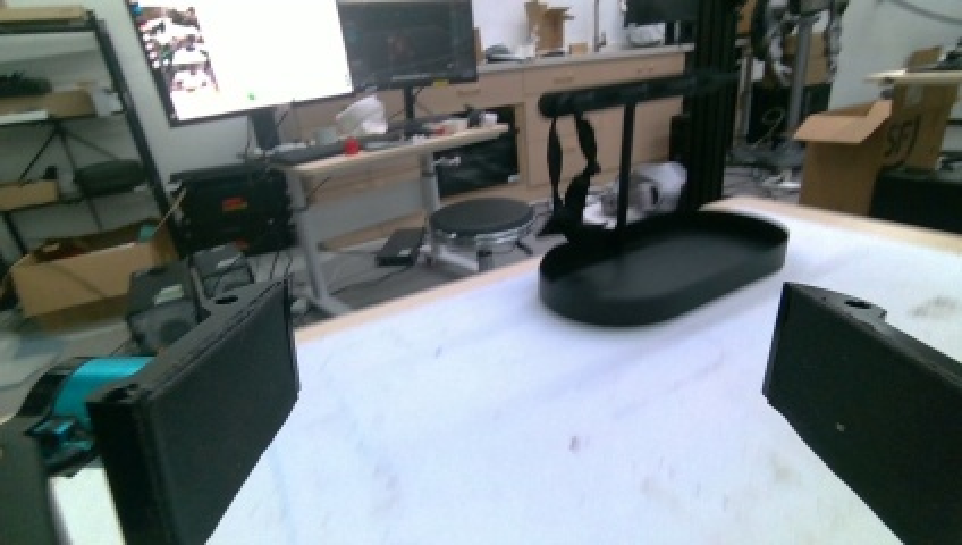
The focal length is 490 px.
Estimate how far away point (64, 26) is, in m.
2.057
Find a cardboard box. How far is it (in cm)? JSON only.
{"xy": [71, 275], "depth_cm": 198.9}
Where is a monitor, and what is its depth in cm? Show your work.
Position in the image: (241, 60)
Opposite edges: (148, 64), (338, 34)
Span in the image = √((338 - 148)² + (64 - 34)²) = 192 px
Actual span ≈ 57.7 cm
Depth = focal length × actual span / span in the image = 490 × 57.7 / 192 = 147.3 cm
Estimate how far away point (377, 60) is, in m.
1.810
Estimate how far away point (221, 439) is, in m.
0.067
